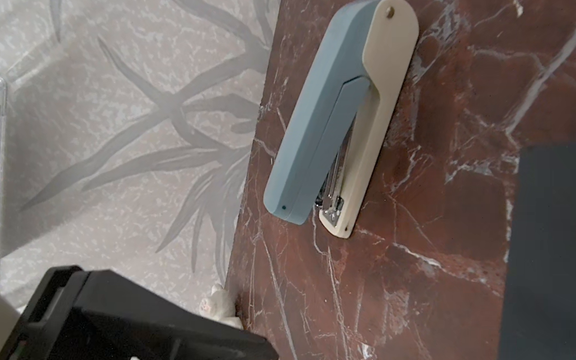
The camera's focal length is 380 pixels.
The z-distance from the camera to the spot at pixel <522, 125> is 17.8 cm.
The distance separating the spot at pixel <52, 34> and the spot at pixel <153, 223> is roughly 27.6 cm.
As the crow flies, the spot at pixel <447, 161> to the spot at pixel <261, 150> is 33.9 cm.
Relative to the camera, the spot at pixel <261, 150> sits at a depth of 52.9 cm.
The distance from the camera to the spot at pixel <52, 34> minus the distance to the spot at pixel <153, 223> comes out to -9.6 cm.
